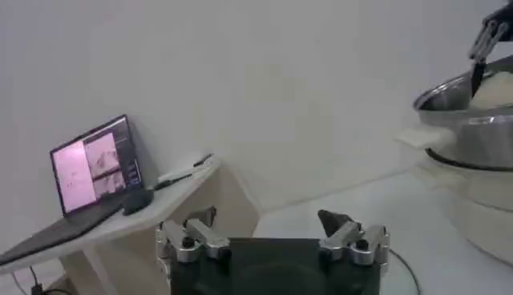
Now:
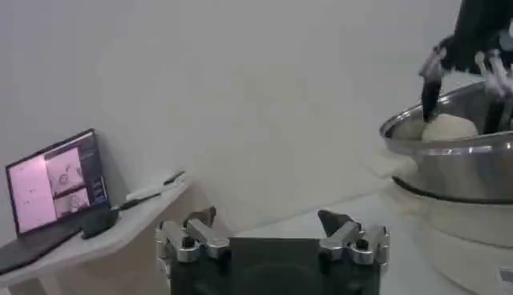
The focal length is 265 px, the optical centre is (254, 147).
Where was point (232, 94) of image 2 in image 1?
[258, 75]
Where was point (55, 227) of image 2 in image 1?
[96, 206]
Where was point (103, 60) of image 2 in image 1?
[132, 47]
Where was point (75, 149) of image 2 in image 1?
[110, 134]
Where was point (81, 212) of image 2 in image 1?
[118, 193]
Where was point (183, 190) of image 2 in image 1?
[212, 171]
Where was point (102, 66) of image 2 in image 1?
[131, 53]
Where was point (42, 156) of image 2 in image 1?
[81, 141]
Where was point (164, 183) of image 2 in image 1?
[194, 165]
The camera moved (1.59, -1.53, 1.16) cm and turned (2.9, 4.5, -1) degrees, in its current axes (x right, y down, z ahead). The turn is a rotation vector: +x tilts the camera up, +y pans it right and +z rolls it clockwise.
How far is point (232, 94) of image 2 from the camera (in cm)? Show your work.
In image 1: (258, 75)
Lens distortion: small
Corrected for the turn = (258, 75) rotated by (-2.9, -4.5, 1) degrees = (238, 89)
Parallax in x = 238 - 232 = 6 px, too small to triangulate
Depth ≈ 72.3 cm
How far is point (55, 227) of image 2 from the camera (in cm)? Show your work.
In image 1: (96, 206)
Lens distortion: small
Corrected for the turn = (96, 206) rotated by (-2.9, -4.5, 1) degrees = (63, 221)
Parallax in x = 63 - 55 = 8 px, too small to triangulate
Depth ≈ 78.2 cm
